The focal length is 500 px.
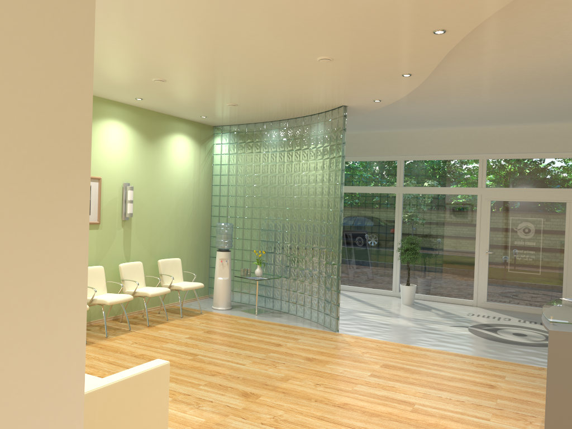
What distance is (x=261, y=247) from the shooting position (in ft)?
29.5

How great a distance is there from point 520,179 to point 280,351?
600 cm

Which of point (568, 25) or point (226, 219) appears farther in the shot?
point (226, 219)

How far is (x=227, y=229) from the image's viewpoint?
8.61 m

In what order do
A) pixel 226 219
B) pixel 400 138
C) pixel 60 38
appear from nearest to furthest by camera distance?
pixel 60 38 < pixel 226 219 < pixel 400 138

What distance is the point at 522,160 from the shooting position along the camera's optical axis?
30.8 feet

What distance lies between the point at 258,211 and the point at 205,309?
1968 millimetres

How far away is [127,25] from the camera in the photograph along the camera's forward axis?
4281 millimetres

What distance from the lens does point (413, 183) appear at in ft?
34.2

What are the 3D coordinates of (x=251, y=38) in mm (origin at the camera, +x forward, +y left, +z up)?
(4484, 311, 1595)

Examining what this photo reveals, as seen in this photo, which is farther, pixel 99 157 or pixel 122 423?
pixel 99 157

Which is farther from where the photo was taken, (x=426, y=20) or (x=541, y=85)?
(x=541, y=85)

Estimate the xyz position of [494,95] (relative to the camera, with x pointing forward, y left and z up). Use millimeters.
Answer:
(6984, -2934, 1674)

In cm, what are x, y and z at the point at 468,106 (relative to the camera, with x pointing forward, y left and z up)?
(778, -287, 169)

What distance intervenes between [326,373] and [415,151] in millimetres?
6077

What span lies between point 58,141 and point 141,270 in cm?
603

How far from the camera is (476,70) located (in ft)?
19.0

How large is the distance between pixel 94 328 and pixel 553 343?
5.94m

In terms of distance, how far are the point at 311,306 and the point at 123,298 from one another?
2.92 metres

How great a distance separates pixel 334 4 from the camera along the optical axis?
3.67 m

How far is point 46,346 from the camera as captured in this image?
2.12m

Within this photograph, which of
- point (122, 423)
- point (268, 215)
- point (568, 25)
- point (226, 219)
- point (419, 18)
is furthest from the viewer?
point (226, 219)

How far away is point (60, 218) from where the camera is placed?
2.16 meters
